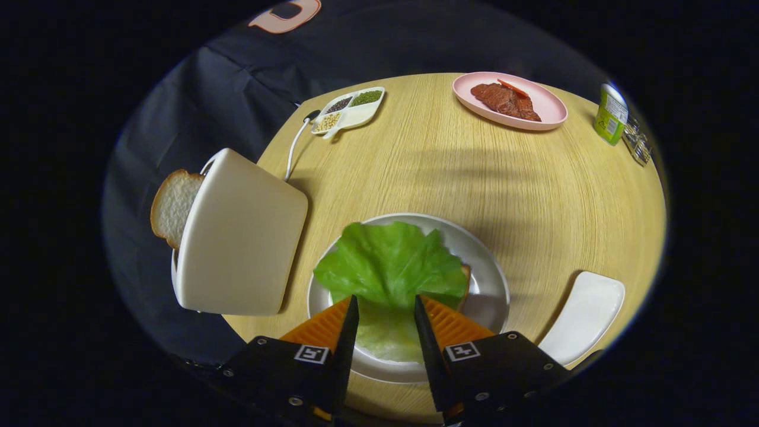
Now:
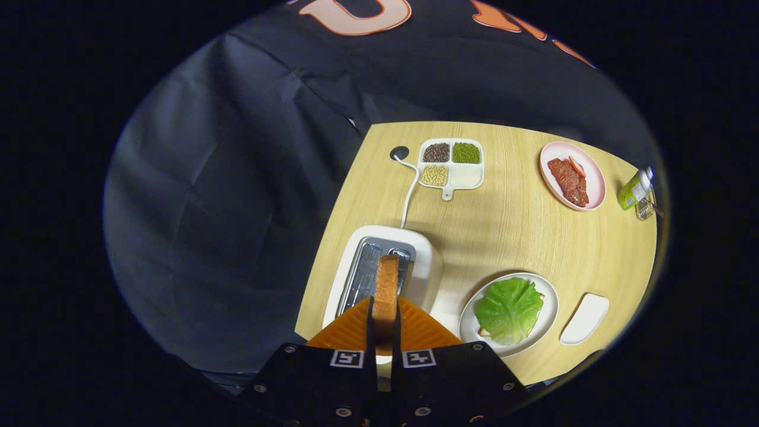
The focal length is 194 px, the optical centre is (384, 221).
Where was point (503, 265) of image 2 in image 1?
[390, 206]
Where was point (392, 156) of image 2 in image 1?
[305, 119]
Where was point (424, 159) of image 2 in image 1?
[326, 112]
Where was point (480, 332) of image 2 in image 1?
hidden
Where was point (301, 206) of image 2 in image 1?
hidden
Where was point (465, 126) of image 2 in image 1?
[380, 81]
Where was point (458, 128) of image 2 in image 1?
[373, 84]
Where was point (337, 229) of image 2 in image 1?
hidden
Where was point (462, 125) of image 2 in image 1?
[379, 81]
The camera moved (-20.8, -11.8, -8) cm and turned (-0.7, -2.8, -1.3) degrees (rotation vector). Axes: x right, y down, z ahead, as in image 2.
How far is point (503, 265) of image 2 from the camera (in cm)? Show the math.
Same point in image 1: (390, 206)
Lens distortion: too large to triangulate
Estimated depth ≈ 31.2 cm
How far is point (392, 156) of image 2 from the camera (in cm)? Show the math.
Same point in image 1: (305, 119)
Lens distortion: too large to triangulate
Estimated depth ≈ 51.3 cm
